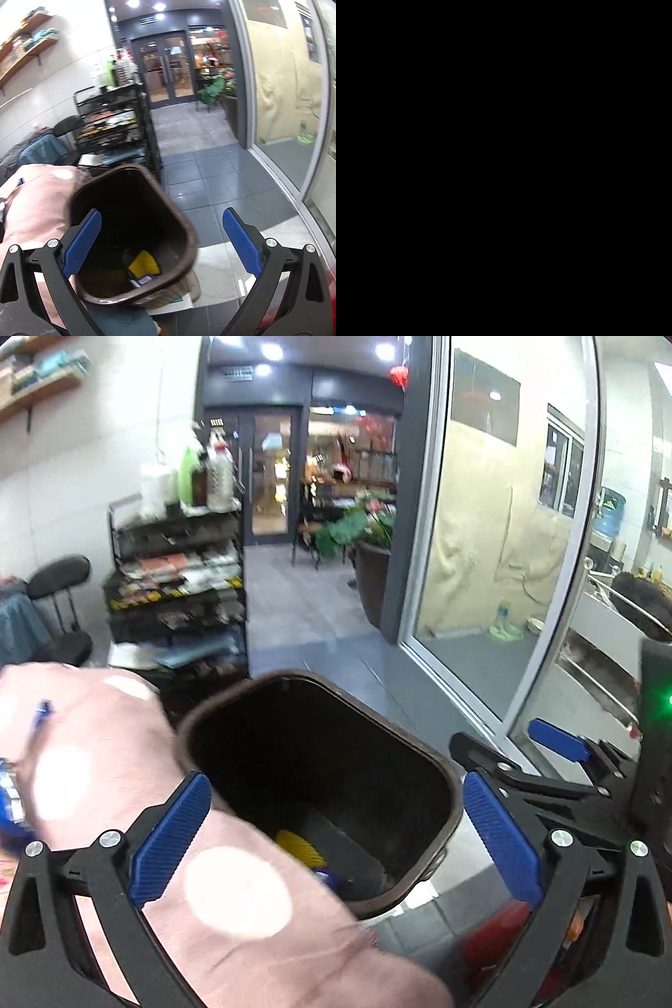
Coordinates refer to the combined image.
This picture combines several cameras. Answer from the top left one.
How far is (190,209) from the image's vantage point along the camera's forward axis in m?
1.054

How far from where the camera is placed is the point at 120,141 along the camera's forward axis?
27.32 inches

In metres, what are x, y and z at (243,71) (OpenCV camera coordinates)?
(0.652, -0.816, 1.066)

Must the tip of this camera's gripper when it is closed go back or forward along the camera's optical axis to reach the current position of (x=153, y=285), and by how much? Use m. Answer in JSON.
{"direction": "forward", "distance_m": 0.023}

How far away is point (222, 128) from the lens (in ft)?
7.497

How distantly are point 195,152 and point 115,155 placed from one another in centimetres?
103.7

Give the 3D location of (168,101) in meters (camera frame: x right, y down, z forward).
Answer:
(0.043, -1.815, 4.086)

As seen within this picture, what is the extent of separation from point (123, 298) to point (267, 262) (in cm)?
17.5

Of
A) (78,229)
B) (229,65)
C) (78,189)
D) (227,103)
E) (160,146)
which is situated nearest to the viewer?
(78,229)

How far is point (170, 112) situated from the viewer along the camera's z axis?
11.664ft

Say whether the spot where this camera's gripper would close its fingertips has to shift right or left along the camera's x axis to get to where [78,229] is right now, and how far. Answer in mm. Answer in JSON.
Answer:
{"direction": "left", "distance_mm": 49}

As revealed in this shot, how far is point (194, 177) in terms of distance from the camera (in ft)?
4.347

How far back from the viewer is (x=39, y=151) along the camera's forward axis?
908 mm

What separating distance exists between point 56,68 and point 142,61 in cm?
323.9

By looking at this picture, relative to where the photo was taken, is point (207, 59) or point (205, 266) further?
point (207, 59)

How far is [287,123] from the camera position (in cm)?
128.7

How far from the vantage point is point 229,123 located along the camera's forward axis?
1.922m

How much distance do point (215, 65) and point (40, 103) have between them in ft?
12.513

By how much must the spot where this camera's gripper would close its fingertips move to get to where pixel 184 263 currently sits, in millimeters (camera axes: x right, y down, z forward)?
(25, 82, 43)

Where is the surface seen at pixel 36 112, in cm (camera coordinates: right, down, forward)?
(-129.6, -54.8, 110.8)

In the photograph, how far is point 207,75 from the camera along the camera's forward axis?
348.1 cm

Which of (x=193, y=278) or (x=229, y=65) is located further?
(x=229, y=65)

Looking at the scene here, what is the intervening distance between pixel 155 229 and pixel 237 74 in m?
1.377

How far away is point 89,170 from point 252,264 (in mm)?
806

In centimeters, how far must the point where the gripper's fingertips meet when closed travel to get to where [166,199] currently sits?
14.2

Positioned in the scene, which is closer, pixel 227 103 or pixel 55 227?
pixel 55 227

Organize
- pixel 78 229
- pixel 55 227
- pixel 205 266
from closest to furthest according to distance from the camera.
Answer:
pixel 78 229 < pixel 55 227 < pixel 205 266
